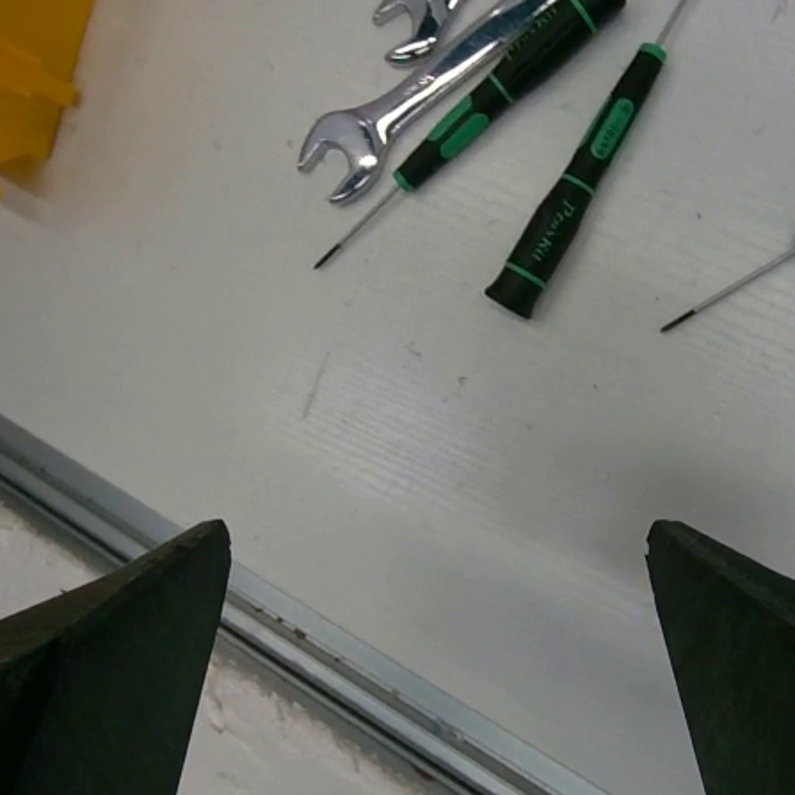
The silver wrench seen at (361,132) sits 19cm from the gripper's fingertips.
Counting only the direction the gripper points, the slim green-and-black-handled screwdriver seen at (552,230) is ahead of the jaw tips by 13cm.
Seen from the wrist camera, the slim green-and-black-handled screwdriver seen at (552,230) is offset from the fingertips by 4cm to the right.
